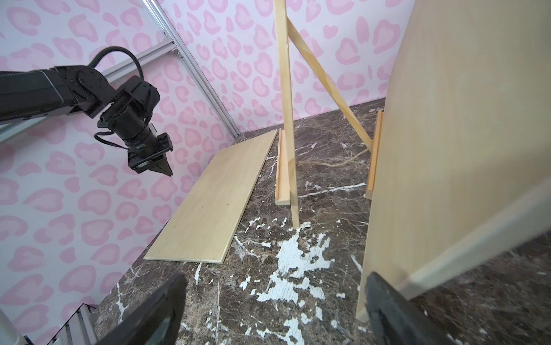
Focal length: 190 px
[request] Which one is deeper in the image, the spot at pixel [483, 113] or the spot at pixel [122, 133]?
[reply] the spot at pixel [122, 133]
[request] If you stretched a string from the spot at pixel [333, 165] straight to the spot at pixel [234, 302], how long would it be in centimetres?
[reply] approximately 29.0cm
[request] does the spot at pixel [343, 163] sit further than 65cm away from the lens
Write 1 for yes and 0 for no.
[reply] 0
[request] The spot at pixel [340, 51] is how far from the camera in centimetres?
[reply] approximately 51.6cm
[request] Estimate, in the real 3D scene, the distance from the spot at pixel [122, 133] to the spot at pixel [340, 51]. Give it in centimetres.
[reply] approximately 55.9cm
[request] Can you tell how far the spot at pixel [234, 302] is from the camera in centimetres?
[reply] approximately 31.0cm
